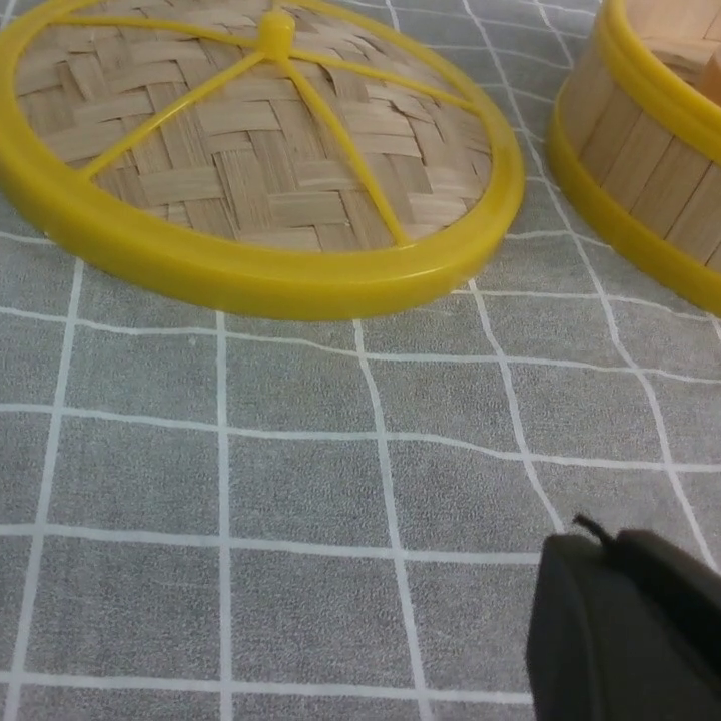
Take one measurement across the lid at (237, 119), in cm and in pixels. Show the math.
Actual size ≈ 18.9 cm
Opposite edges: (16, 91), (490, 152)
Apparent size = √((490 − 16)² + (152 − 91)²) = 478 px
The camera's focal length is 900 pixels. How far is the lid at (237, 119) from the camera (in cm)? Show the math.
Distance from the camera = focal length × actual size ÷ apparent size = 900 × 18.9 ÷ 478 = 35.6 cm
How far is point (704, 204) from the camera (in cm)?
34.2
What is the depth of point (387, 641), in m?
0.227
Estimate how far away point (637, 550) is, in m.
0.108
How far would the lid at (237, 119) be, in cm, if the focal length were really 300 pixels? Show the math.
Distance from the camera = focal length × actual size ÷ apparent size = 300 × 18.9 ÷ 478 = 11.9 cm
